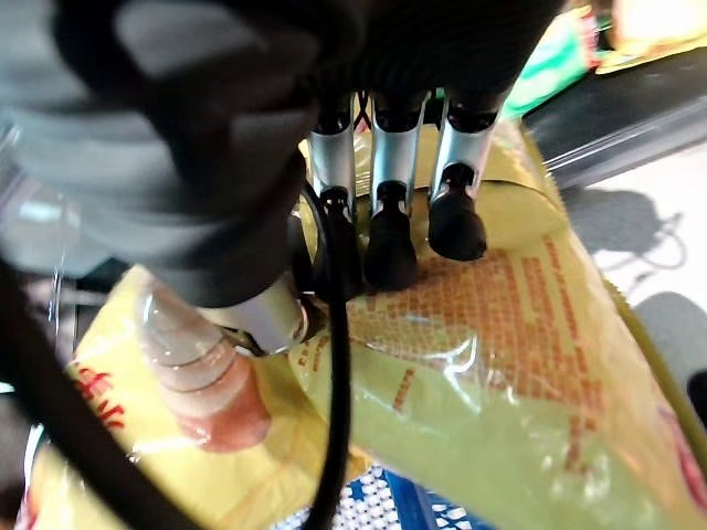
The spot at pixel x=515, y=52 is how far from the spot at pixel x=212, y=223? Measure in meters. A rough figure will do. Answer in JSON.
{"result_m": 0.07}
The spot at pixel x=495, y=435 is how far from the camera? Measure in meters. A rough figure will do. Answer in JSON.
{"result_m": 0.12}
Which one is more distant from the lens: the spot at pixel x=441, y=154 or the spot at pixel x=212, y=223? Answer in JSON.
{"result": "spot at pixel x=441, y=154"}
